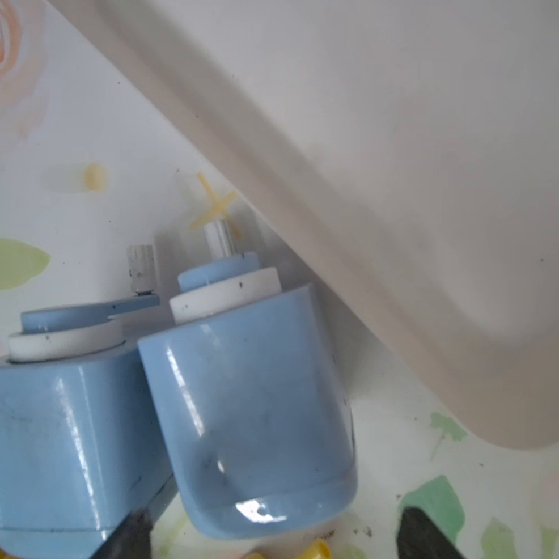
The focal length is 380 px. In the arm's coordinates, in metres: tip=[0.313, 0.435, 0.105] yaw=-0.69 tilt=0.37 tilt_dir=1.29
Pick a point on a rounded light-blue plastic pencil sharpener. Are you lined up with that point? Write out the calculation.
Rounded light-blue plastic pencil sharpener: pixel (248, 411)
Spot straight below the gripper: (284, 491)
Error right in the image ≈ -0.010 m
Error up in the image ≈ 0.020 m
Image right, in the arm's axes = (cos(yaw), sin(yaw)) = (cos(-0.69), sin(-0.69)) = (0.771, -0.637)
Image up, in the arm's axes = (-sin(yaw), cos(yaw)) = (0.637, 0.771)
Move = error right * image right + error up * image up = -0.010 * (0.771, -0.637) + 0.020 * (0.637, 0.771) = (0.005, 0.022) m
Goal = tip + move = (0.313, 0.435) + (0.005, 0.022) = (0.318, 0.457) m
Distance to move = sqrt(0.005^2 + 0.022^2) = 0.023 m
Lined up (within 0.02 m)? 0.023 >= 0.02, so no
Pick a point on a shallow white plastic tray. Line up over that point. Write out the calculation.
Shallow white plastic tray: pixel (507, 188)
Spot straight below the gripper: (284, 491)
Error right in the image ≈ 0.081 m
Error up in the image ≈ 0.087 m
Image right, in the arm's axes = (cos(yaw), sin(yaw)) = (cos(-0.69), sin(-0.69)) = (0.771, -0.637)
Image up, in the arm's axes = (-sin(yaw), cos(yaw)) = (0.637, 0.771)
Move = error right * image right + error up * image up = 0.081 * (0.771, -0.637) + 0.087 * (0.637, 0.771) = (0.118, 0.015) m
Goal = tip + move = (0.313, 0.435) + (0.118, 0.015) = (0.431, 0.450) m
Distance to move = sqrt(0.118^2 + 0.015^2) = 0.119 m
Lined up to begin with (within 0.02 m)? 0.119 >= 0.02, so no
